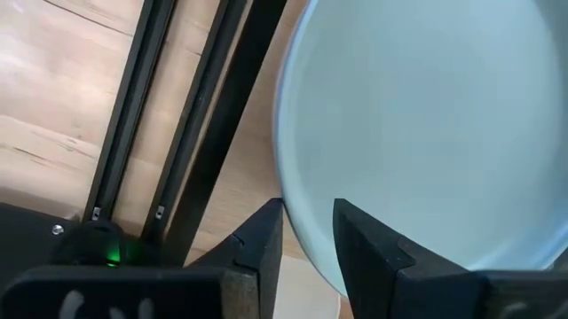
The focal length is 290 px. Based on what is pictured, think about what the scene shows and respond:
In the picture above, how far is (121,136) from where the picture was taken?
26.9 cm

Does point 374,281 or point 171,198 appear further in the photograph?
point 171,198

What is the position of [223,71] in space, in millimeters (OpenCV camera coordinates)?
(-59, -85, 268)

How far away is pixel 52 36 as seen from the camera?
243mm

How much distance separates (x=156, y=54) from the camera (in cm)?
25.6

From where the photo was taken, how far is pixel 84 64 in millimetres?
252

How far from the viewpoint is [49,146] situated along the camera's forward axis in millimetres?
266

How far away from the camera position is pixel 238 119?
0.29 meters

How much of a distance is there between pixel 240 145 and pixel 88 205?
0.16 m

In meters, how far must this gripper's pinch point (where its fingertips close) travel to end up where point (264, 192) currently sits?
0.21

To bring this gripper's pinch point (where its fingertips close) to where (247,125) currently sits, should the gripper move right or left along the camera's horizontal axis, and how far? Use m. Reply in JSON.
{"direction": "left", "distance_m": 0.049}

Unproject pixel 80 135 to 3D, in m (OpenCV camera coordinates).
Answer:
(-0.193, -0.025, 0.268)

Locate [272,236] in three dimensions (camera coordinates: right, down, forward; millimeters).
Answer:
(-3, 19, 75)

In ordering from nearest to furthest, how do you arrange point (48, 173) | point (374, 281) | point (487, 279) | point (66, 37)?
1. point (487, 279)
2. point (374, 281)
3. point (66, 37)
4. point (48, 173)

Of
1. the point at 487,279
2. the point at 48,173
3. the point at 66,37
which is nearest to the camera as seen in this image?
the point at 487,279

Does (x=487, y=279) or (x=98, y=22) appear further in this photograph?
(x=98, y=22)

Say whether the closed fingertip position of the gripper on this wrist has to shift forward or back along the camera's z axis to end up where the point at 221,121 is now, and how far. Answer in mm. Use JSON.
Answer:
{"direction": "forward", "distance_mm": 174}

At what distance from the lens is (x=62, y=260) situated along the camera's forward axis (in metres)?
0.27

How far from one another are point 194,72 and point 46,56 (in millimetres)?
124

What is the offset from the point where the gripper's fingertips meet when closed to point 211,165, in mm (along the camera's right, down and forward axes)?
(-86, -16, 185)

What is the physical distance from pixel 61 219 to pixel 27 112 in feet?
0.33

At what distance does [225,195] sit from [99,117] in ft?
0.46

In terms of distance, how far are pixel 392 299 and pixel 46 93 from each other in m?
0.32

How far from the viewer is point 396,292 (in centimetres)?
6.0

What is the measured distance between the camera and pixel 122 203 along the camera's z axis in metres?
0.29

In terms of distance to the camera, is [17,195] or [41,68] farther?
[17,195]

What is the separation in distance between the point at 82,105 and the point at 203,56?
0.392ft
